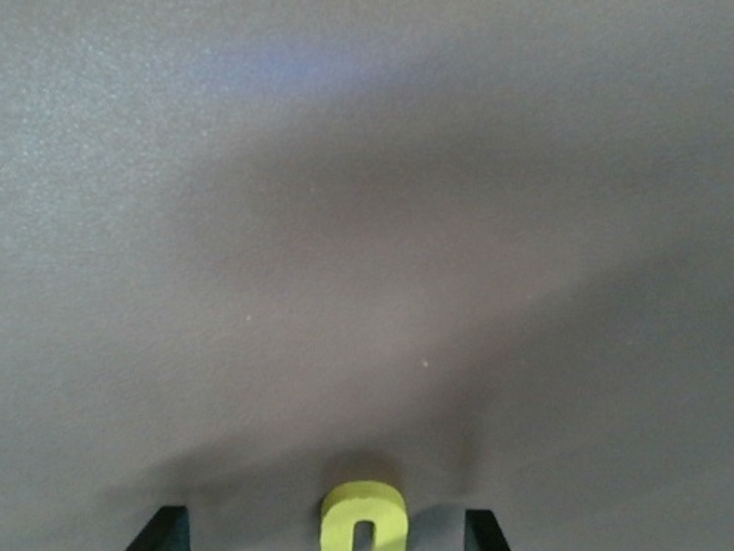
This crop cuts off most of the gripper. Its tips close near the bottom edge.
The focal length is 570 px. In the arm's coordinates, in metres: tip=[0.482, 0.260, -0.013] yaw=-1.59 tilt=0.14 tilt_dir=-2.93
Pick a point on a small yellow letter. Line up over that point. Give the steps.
Small yellow letter: pixel (360, 501)
Spot straight below the gripper: (331, 530)
Gap right in the image: about 0.009 m
Gap up in the image: about 0.019 m
Image right, in the arm's axes = (cos(yaw), sin(yaw)) = (cos(-1.59), sin(-1.59)) = (-0.019, -1.000)
Image up, in the arm's axes = (-sin(yaw), cos(yaw)) = (1.000, -0.019)
Move = gap right * image right + gap up * image up = 0.009 * (-0.019, -1.000) + 0.019 * (1.000, -0.019) = (0.019, -0.009) m
New position = tip + move = (0.482, 0.260) + (0.019, -0.009) = (0.501, 0.251) m
Distance to move = sqrt(0.019^2 + (-0.009)^2) = 0.021 m
Already lined up (within 0.02 m)? 0.021 >= 0.02, so no
